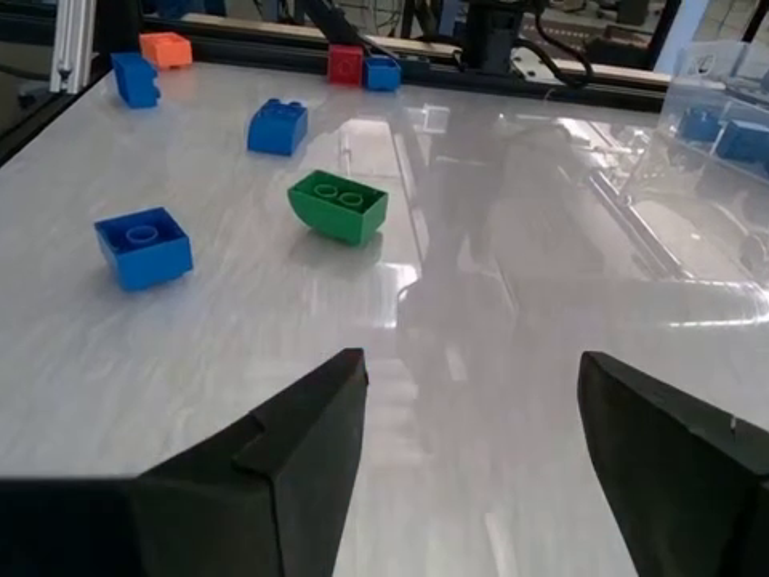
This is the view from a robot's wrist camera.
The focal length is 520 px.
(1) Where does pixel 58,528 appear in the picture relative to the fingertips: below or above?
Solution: below
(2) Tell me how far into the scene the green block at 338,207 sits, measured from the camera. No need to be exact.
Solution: 28 centimeters
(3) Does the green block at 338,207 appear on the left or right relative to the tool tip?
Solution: left
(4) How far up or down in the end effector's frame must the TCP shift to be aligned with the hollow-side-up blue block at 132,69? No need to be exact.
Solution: 7 centimeters up
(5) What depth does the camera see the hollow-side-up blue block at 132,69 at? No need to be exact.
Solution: 38 centimeters
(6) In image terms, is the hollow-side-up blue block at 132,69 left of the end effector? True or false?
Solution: true
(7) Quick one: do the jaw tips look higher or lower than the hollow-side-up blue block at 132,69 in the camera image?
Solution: lower
